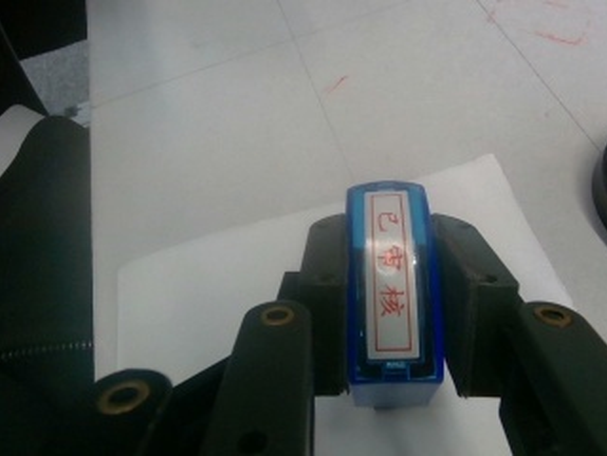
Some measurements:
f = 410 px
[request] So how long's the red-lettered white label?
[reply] 0.037m.
